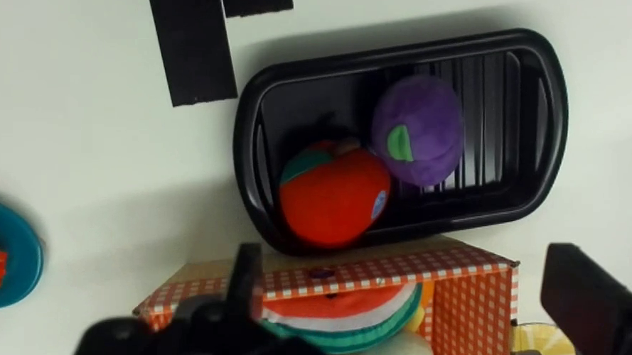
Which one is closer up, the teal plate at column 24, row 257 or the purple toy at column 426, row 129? purple toy
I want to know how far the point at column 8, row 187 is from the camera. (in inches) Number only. 16.0
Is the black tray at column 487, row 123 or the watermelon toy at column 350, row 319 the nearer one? watermelon toy
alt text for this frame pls Wrist view of plush toys in two containers
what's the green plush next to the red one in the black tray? The plush next to the red one is purple, with just a small green patch on it.
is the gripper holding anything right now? Nothing visible, jaws look open
